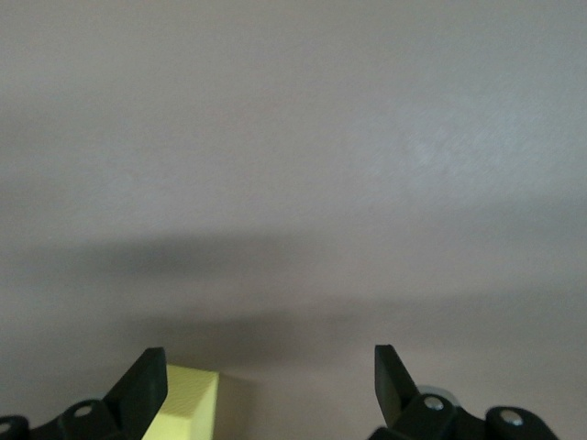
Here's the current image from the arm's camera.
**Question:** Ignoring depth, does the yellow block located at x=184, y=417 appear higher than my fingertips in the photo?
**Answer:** No.

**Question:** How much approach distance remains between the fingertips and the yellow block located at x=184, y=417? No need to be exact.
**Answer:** Around 2 in.

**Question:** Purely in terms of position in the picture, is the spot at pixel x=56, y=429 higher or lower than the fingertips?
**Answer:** Lower.

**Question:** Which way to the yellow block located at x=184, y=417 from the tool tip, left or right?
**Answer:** Left.

